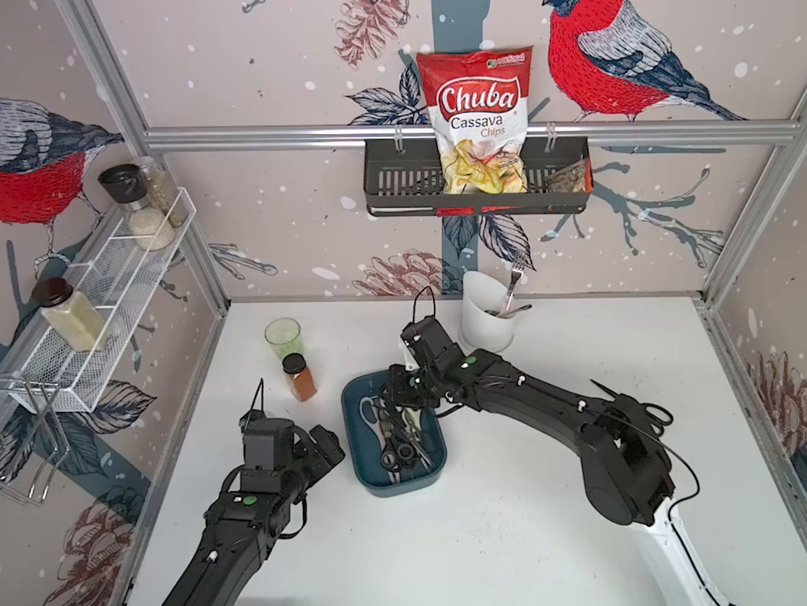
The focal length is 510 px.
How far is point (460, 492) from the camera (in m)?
0.923
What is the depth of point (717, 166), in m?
1.045
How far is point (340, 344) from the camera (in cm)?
114.7
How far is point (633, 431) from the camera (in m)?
0.591
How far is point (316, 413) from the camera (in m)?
1.027
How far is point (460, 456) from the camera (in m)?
0.974
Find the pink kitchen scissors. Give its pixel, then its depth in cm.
(371, 408), 101.7 cm
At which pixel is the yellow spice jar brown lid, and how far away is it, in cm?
(73, 316), 67.4 cm
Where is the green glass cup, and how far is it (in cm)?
(285, 335), 111.6 cm
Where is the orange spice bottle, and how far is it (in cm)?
(300, 377), 100.2 cm
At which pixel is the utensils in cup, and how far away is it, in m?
(506, 310), 1.089 m
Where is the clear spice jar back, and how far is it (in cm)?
(164, 191), 86.5 cm
